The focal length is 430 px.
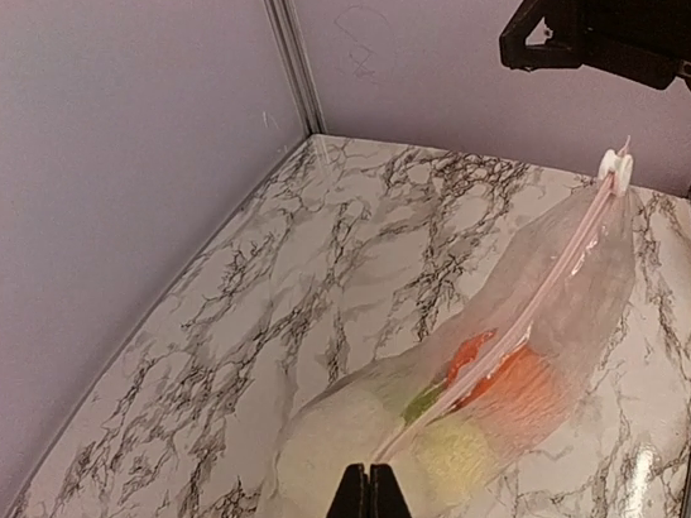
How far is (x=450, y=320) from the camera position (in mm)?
476

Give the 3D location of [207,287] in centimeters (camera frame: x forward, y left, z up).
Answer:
(60.4, 20.2, -4.1)

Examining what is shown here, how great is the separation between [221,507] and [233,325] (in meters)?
0.24

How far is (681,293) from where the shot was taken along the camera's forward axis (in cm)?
41.2

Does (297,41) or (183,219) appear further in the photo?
(297,41)

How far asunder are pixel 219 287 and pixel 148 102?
28.6cm

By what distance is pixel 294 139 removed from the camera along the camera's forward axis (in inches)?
32.59

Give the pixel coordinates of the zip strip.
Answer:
(548, 281)

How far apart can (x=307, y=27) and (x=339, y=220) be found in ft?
1.24

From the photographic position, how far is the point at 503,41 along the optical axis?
15.1cm

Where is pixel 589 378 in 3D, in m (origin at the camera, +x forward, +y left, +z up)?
(0.383, -0.253, -0.125)

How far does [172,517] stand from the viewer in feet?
1.24

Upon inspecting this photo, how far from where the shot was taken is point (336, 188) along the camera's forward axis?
2.270ft

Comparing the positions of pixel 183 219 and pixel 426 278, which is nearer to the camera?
pixel 426 278

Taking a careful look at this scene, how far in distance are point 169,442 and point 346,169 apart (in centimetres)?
50.8

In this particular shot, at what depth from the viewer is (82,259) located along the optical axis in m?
0.50

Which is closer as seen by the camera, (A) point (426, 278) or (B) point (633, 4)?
(B) point (633, 4)

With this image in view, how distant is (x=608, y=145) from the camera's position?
22.48 inches
